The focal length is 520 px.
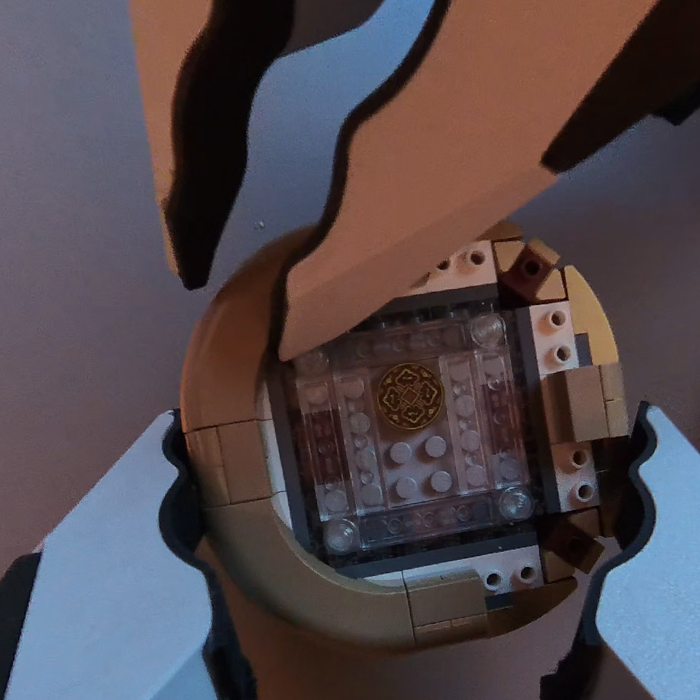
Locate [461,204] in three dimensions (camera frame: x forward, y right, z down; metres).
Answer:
(0.071, 0.015, -0.018)

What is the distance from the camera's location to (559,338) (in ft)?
0.373

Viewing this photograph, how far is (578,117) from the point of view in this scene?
0.199 feet

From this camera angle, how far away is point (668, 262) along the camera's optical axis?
163 millimetres

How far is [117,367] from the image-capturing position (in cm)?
16.3

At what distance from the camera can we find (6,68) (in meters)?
0.178

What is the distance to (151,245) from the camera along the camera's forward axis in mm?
169

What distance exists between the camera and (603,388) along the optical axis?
0.105m

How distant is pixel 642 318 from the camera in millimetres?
160

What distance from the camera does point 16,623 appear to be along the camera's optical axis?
0.240 ft

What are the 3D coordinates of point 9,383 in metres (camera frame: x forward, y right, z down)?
(0.163, -0.096, 0.013)
